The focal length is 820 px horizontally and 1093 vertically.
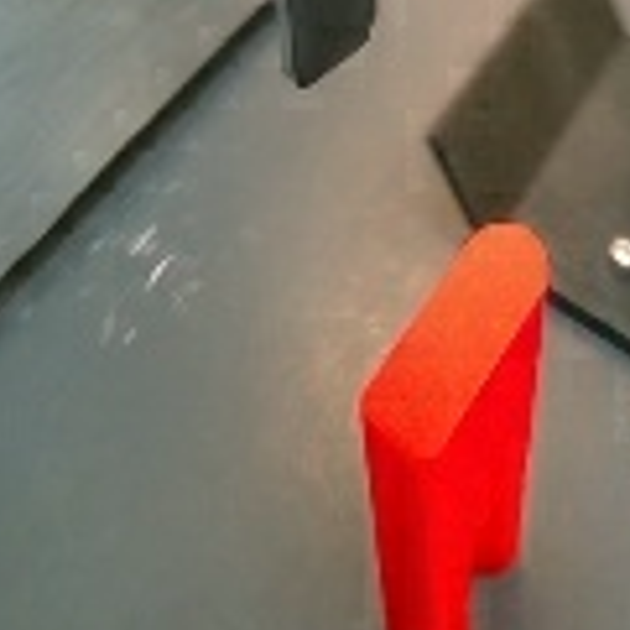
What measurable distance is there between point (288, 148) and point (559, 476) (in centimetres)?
16.1

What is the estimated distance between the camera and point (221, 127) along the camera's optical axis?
1.210 ft

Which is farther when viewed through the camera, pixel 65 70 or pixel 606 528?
pixel 65 70

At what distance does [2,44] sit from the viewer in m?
0.337

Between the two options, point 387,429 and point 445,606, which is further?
point 445,606

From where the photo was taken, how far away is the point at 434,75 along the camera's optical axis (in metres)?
0.369

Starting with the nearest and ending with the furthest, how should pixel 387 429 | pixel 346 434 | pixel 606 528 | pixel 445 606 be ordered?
pixel 387 429 < pixel 445 606 < pixel 606 528 < pixel 346 434

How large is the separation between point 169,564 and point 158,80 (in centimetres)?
16.6

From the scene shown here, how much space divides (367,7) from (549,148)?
190mm

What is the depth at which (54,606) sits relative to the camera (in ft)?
0.881

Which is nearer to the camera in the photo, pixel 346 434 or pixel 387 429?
pixel 387 429

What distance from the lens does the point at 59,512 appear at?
0.285 metres

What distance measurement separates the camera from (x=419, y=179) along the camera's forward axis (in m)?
0.339

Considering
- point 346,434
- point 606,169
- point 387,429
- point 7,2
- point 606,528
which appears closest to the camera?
point 387,429

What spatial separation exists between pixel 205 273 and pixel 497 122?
12.2 centimetres

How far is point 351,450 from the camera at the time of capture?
0.922ft

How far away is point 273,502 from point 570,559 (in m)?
0.099

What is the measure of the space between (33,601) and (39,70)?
0.159 metres

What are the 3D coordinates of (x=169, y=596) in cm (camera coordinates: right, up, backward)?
(-4.5, -6.7, -26.4)

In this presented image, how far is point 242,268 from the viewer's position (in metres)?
0.328

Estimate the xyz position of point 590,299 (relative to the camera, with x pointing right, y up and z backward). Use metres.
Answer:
(0.101, 0.005, -0.290)

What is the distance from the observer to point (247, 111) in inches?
14.64

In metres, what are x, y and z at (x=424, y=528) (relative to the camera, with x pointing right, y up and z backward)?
(0.024, -0.035, -0.178)
